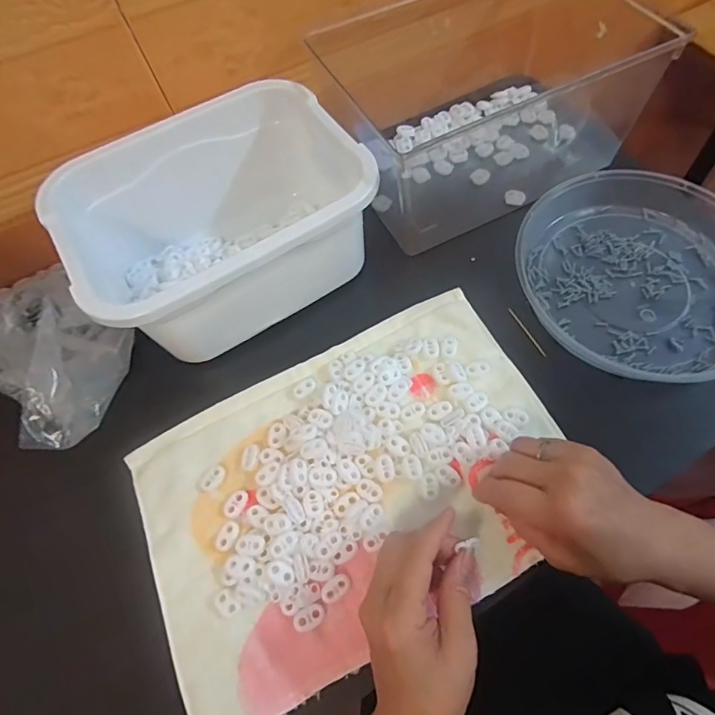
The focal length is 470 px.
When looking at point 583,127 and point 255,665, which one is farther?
point 583,127

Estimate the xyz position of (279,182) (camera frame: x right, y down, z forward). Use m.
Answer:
(-0.084, -0.192, 0.520)

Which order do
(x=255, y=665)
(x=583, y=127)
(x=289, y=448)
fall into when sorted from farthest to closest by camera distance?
(x=583, y=127) → (x=289, y=448) → (x=255, y=665)

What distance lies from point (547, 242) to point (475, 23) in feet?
0.934

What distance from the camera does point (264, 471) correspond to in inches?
15.19

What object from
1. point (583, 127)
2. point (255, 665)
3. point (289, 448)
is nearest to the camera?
point (255, 665)

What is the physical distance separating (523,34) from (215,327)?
51.2 cm

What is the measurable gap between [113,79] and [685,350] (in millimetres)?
562

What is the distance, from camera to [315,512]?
370 mm

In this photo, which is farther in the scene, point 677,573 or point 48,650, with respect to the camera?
point 48,650

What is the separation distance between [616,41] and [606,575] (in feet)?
2.182

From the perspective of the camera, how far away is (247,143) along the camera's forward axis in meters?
0.485

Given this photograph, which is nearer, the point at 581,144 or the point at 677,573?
the point at 677,573

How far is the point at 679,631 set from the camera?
22.08 inches

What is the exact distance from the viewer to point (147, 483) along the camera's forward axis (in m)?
0.407

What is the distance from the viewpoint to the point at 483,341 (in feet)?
1.394

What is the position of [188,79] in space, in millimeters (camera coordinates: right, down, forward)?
(-158, -262, 454)

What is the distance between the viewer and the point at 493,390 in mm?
400

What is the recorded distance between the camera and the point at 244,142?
0.483 meters

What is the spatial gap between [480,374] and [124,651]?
0.566 metres

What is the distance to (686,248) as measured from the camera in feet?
1.476

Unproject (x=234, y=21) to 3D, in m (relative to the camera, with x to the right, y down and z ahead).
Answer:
(-0.110, -0.306, 0.433)

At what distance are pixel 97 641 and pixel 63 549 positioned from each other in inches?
4.59
